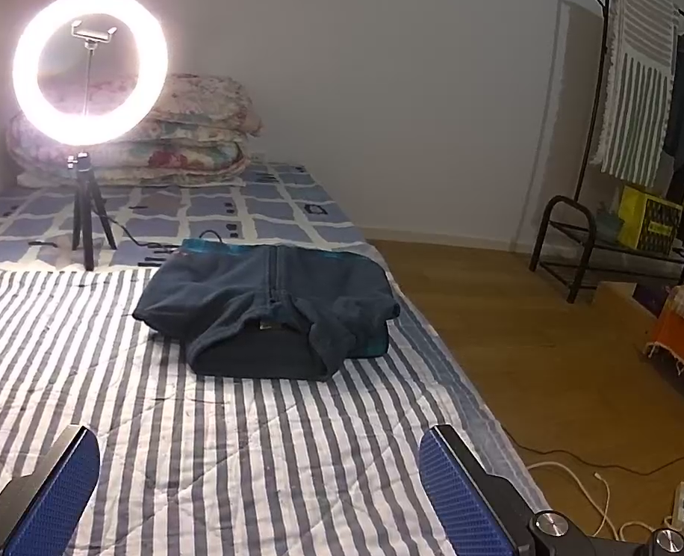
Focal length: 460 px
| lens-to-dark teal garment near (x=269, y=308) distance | 50.8 centimeters |
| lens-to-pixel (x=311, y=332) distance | 50.6 centimeters |
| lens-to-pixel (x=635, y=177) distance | 200.8 centimeters |
